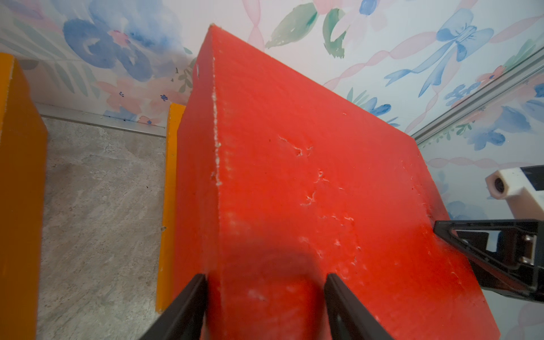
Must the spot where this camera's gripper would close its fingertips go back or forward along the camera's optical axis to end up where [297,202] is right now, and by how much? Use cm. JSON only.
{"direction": "forward", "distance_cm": 1.8}

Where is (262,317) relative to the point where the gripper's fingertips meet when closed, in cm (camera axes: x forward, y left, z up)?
(-1.8, 0.2, -0.5)

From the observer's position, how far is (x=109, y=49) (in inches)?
10.95

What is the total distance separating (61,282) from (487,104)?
0.932 meters

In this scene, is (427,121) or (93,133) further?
(427,121)

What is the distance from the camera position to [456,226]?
0.224 meters

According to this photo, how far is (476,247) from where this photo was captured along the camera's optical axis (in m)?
0.253

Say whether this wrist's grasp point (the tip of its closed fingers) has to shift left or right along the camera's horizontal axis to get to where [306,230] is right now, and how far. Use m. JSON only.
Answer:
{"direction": "right", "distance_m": 0.022}

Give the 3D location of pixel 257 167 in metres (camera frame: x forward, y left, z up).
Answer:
(0.106, 0.006, 0.003)

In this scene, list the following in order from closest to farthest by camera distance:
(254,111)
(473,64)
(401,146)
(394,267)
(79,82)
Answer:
1. (254,111)
2. (394,267)
3. (401,146)
4. (79,82)
5. (473,64)

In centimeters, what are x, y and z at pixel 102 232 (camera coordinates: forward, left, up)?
(26.7, 23.2, -7.7)

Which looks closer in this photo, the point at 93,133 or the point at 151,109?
the point at 93,133

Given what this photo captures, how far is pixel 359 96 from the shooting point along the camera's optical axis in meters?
0.447

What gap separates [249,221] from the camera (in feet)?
0.295

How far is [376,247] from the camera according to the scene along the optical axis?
0.145 metres

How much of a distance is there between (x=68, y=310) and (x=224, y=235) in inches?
11.10

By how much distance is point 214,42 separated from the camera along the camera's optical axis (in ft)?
0.410

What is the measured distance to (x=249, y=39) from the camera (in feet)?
1.000

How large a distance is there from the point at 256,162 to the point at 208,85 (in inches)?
2.19

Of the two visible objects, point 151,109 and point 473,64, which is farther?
point 473,64

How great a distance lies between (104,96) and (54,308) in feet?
0.969

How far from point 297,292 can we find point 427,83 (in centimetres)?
57.1

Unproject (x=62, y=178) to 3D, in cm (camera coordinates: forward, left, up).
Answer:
(27.3, 29.6, -0.7)

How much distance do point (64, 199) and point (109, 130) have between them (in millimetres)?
128

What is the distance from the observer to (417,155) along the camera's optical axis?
294mm

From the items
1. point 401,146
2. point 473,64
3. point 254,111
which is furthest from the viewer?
point 473,64

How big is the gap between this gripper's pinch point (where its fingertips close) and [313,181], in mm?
65
